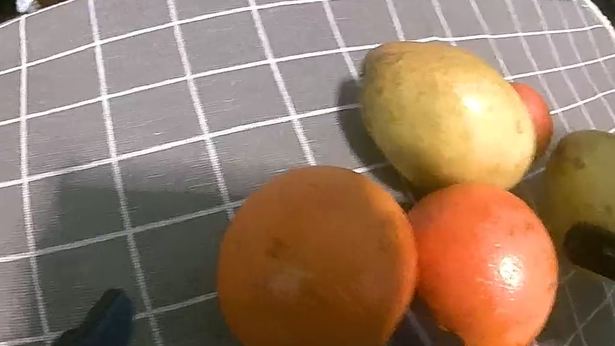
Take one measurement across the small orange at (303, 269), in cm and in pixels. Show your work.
Actual size ~ 5.3 cm
Endpoints: (217, 269), (415, 269)
Size in the image = 415 - 217 = 198 px
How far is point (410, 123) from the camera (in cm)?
11.9
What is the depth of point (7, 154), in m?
0.131
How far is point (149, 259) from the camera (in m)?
0.131
